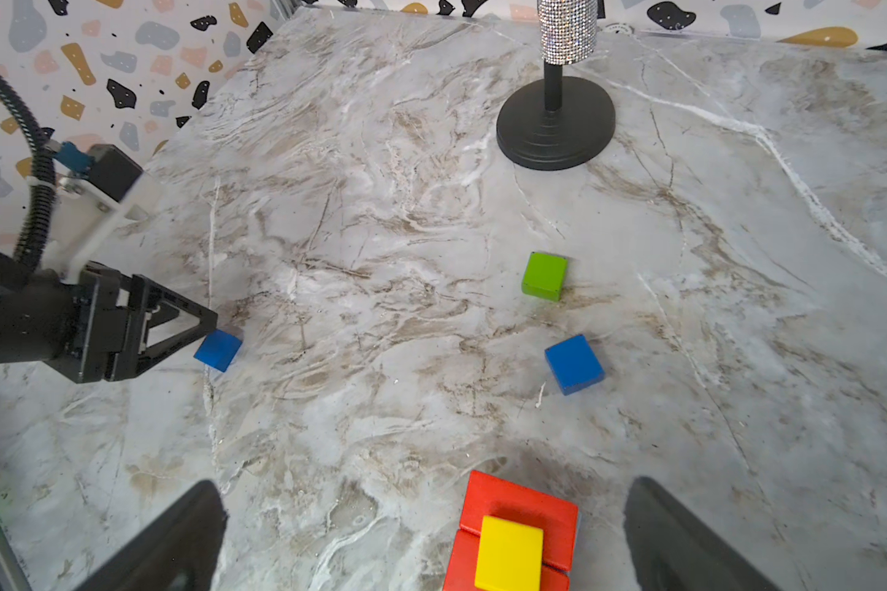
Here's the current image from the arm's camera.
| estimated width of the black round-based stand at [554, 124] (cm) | 11 |
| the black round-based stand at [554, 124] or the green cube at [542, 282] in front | green cube |
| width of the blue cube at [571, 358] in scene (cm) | 3 |
